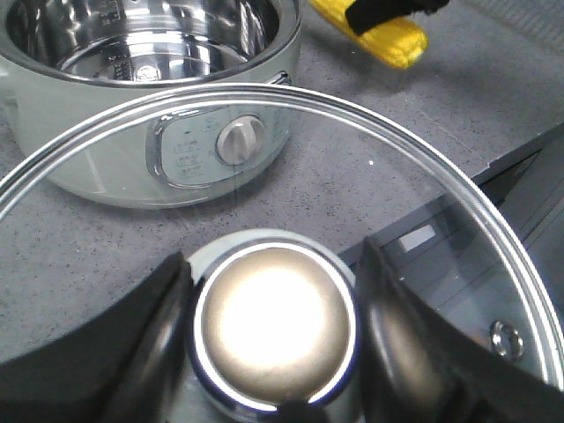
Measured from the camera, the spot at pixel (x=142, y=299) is 0.091 metres away.
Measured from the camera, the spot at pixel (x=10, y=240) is 0.337 metres away.
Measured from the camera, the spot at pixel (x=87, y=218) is 0.357 metres away.
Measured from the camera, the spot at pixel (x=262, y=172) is 0.413 metres away.
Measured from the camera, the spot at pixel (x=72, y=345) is 0.073 metres away.
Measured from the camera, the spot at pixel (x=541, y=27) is 0.673 metres away.
